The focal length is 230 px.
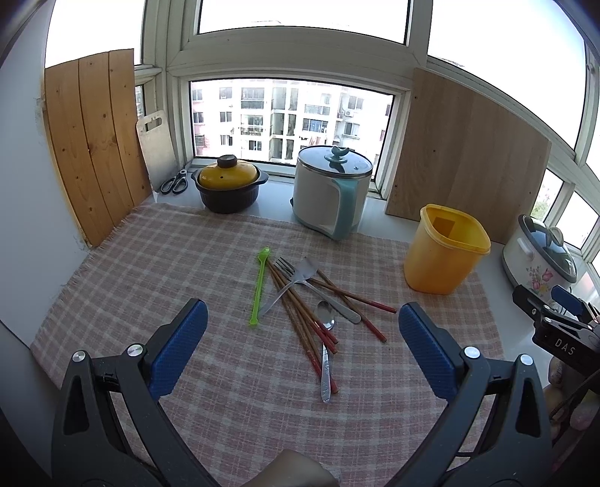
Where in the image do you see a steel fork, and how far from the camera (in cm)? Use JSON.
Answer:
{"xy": [287, 268], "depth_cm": 41.9}

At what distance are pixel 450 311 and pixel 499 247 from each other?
41.6cm

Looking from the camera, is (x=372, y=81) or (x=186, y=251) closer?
(x=186, y=251)

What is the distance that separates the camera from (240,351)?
294 mm

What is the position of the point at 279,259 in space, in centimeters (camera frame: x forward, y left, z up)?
(43.8, 4.1, -4.4)

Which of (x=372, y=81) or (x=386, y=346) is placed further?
(x=372, y=81)

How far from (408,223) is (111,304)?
724 millimetres

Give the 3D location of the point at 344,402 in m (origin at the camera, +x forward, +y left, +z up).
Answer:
(0.247, -0.059, -0.221)

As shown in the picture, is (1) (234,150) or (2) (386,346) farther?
(1) (234,150)

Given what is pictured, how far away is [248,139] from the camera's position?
687mm

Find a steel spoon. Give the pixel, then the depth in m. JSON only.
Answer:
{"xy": [325, 348], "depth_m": 0.306}

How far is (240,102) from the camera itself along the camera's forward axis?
0.609 m

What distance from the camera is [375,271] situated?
439mm

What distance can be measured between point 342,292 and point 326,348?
0.345ft

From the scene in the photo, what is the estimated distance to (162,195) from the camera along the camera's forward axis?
1.939 ft

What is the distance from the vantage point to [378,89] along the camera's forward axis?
1.670ft

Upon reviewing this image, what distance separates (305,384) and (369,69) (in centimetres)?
65.7

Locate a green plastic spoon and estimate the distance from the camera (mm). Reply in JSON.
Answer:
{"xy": [259, 287], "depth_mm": 377}

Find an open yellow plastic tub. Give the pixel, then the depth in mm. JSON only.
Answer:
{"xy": [444, 251], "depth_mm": 322}

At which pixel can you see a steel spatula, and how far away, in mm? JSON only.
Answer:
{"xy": [308, 270], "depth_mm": 425}

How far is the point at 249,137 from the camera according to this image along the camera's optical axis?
68.3cm

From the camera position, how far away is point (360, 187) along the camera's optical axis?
1.472 ft
